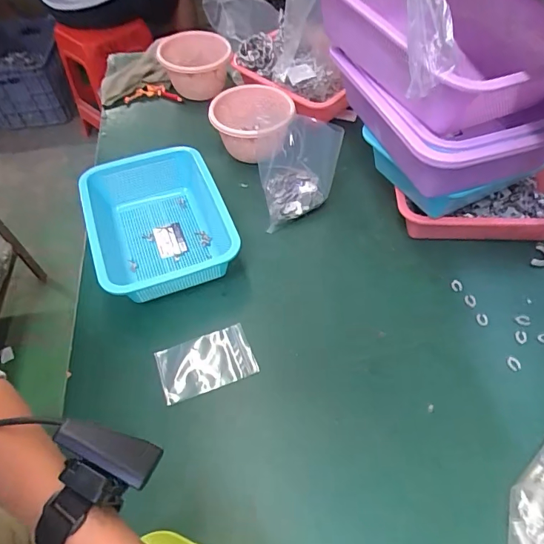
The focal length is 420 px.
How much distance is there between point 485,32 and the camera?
585mm

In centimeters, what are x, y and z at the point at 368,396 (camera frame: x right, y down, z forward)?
(12.3, 15.8, 53.1)

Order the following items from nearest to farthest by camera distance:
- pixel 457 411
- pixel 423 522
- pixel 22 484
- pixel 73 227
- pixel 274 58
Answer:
pixel 22 484 < pixel 423 522 < pixel 457 411 < pixel 274 58 < pixel 73 227

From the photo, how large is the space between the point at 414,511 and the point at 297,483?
0.134 m

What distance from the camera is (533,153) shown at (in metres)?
0.459

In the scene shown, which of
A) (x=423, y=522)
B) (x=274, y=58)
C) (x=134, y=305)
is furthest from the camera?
(x=274, y=58)

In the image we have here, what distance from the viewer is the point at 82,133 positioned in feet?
5.996

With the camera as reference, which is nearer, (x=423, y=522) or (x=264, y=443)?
(x=423, y=522)

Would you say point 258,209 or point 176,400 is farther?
point 258,209

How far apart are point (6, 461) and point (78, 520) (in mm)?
70

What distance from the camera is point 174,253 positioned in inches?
26.20

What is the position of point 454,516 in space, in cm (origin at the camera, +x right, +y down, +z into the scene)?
(19.8, 26.5, 44.5)

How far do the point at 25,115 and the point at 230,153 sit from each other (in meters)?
1.522

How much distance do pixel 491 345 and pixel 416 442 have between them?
16.9cm

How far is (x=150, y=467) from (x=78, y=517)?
0.168ft

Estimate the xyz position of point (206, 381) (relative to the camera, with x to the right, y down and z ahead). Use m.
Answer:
(-0.084, 0.140, 0.540)

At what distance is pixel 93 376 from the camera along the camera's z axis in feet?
1.878

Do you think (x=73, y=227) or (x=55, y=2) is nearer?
(x=55, y=2)

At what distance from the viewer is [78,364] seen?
57.6cm

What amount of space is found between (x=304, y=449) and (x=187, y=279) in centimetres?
28.3

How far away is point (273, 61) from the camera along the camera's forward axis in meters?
0.838

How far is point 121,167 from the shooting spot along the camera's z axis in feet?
2.276

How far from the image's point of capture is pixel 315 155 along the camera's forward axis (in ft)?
2.194
